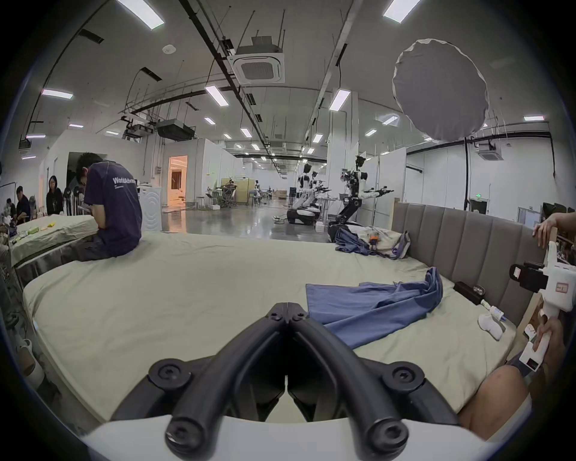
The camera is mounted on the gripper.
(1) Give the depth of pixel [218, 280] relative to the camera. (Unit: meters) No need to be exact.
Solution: 0.6m
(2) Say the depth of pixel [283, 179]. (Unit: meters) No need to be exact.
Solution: 7.5m
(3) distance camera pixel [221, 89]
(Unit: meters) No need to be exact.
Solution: 3.4m
